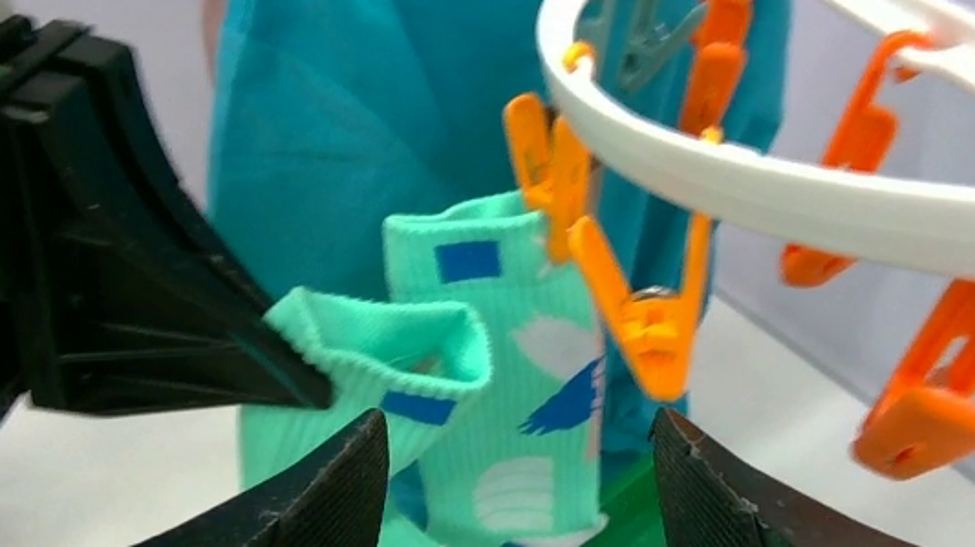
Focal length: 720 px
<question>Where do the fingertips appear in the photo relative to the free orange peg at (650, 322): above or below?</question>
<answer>below</answer>
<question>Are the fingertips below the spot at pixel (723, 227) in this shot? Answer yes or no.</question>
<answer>yes</answer>
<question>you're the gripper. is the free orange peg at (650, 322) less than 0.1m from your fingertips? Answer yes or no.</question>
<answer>yes</answer>
